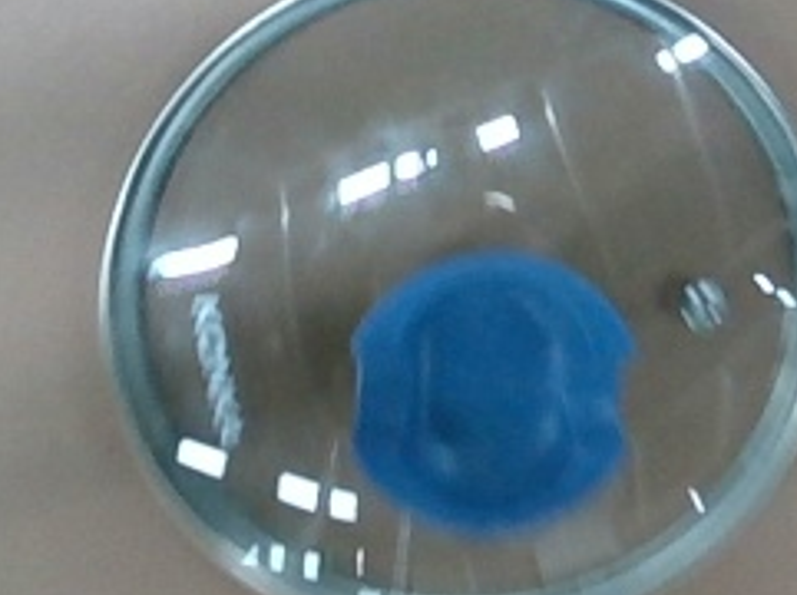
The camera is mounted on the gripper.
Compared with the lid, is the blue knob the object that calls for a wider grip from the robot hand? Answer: No.
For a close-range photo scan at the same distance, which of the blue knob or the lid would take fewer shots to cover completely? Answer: The blue knob.
